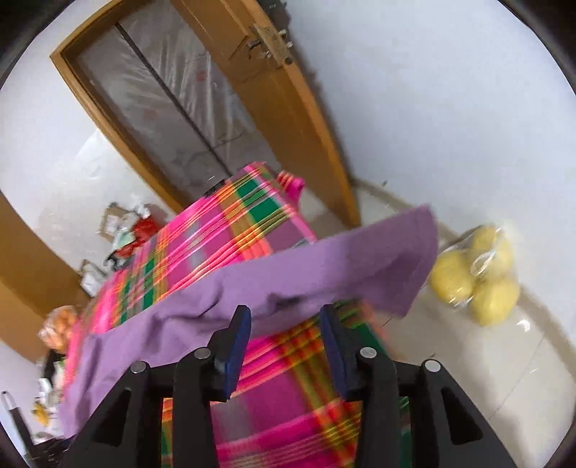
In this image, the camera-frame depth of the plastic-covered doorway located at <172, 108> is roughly 116 centimeters.
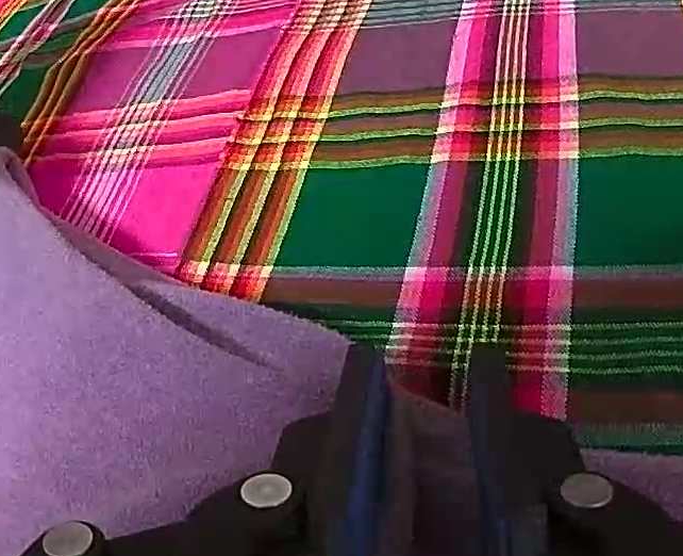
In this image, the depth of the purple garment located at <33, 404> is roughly 15 centimeters.
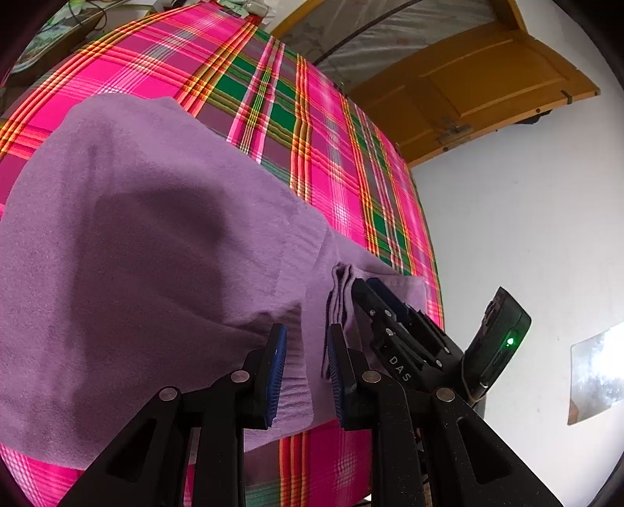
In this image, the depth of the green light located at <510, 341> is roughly 12 centimeters.
